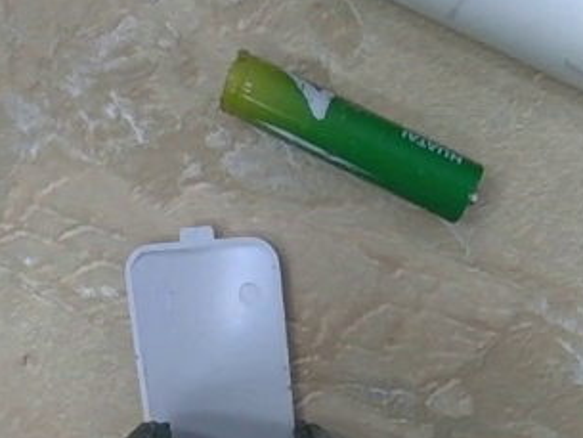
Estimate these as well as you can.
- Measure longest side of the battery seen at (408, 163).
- I'd say 0.043m.
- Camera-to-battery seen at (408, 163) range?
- It's about 0.128m away.
